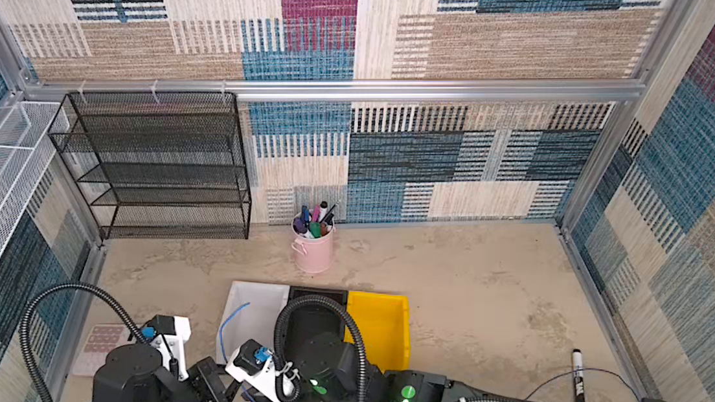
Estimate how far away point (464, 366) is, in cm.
98.2
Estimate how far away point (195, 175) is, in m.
1.16
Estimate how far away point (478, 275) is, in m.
1.14
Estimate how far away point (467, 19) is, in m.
0.90
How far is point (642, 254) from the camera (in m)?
1.01
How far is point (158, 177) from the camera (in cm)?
114.8
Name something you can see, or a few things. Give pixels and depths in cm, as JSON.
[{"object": "pink pen cup", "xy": [312, 256], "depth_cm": 109.5}, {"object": "black mesh shelf rack", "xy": [151, 165], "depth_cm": 112.8}]
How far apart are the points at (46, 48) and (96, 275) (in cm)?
49.1
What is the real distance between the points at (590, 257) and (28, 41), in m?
1.29
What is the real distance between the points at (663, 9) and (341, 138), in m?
0.64
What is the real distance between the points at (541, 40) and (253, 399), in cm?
84.4
